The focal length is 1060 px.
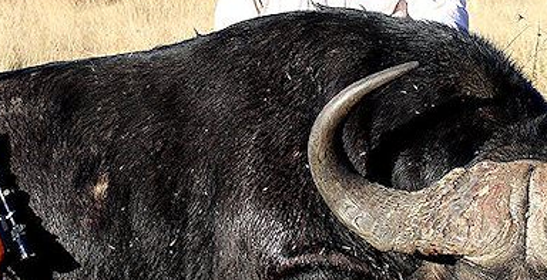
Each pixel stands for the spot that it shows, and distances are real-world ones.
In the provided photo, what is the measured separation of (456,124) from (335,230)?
59 centimetres

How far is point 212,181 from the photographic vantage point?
4158 millimetres

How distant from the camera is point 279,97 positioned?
13.6ft

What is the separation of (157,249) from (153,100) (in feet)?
2.04

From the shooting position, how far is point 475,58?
4.03 m

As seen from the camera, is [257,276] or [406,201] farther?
[257,276]

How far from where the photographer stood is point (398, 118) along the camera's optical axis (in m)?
3.91

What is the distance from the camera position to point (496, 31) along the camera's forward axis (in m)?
11.9

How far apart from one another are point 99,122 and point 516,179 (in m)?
1.93

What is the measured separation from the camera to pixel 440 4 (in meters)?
5.56

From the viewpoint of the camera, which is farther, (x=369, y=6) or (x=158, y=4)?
(x=158, y=4)

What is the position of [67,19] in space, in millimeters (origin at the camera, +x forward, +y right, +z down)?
(13073, -2564, -1508)

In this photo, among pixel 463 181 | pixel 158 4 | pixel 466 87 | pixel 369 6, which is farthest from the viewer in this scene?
pixel 158 4

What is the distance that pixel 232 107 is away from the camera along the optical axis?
4.20 meters

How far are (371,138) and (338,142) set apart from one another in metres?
0.63

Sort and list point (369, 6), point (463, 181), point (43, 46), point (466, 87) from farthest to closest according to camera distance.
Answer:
point (43, 46)
point (369, 6)
point (466, 87)
point (463, 181)

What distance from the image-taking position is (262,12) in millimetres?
6144

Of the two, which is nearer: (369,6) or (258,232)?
(258,232)

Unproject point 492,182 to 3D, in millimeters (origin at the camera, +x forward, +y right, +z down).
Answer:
(3153, 650, 127)

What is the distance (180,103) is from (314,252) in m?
0.90

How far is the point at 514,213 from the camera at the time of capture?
3.04 meters

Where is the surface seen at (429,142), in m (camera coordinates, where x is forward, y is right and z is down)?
(3.83, 0.56, 0.01)

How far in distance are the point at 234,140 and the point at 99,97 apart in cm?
69
